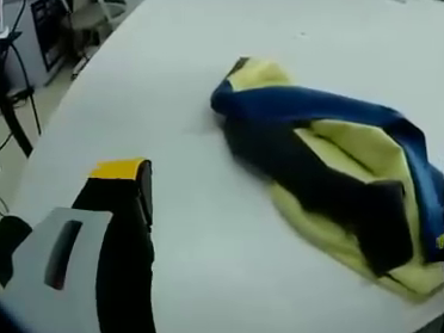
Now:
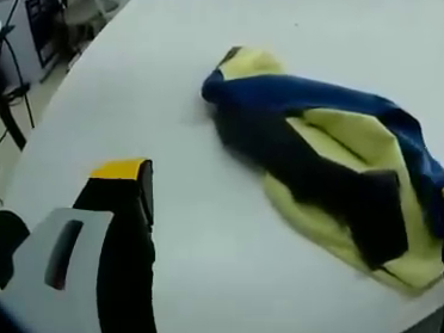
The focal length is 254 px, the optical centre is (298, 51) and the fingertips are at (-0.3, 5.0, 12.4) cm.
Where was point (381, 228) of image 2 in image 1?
[387, 236]
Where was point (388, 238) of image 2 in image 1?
[393, 246]
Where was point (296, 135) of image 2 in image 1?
[304, 146]
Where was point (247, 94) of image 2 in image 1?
[256, 105]
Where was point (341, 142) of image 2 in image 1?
[349, 153]
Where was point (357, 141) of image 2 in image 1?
[364, 152]
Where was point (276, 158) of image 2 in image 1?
[284, 168]
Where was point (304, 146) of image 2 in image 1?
[313, 157]
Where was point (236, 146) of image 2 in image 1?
[245, 156]
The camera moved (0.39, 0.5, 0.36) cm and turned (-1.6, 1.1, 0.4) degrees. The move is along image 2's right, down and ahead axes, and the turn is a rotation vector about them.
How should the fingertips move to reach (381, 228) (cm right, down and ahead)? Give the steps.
In image 1: (387, 236)
Lens distortion: too large to triangulate
Depth ≈ 15.7 cm
Right of the camera ≈ 6.5 cm
Down from the camera ≈ 14.0 cm
Offset = (right, down, depth) - fingertips = (6.5, 14.0, 15.7) - (-0.3, 5.0, 12.4) = (6.8, 9.0, 3.3) cm
Would closing now pinch that exact spot? no
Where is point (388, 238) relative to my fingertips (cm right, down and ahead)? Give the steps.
In image 1: (393, 246)
Lens distortion: too large to triangulate
Depth ≈ 15.1 cm
Right of the camera ≈ 7.1 cm
Down from the camera ≈ 14.8 cm
Offset = (right, down, depth) - fingertips = (7.1, 14.8, 15.1) - (-0.3, 5.0, 12.4) = (7.4, 9.8, 2.7) cm
Would closing now pinch that exact spot? no
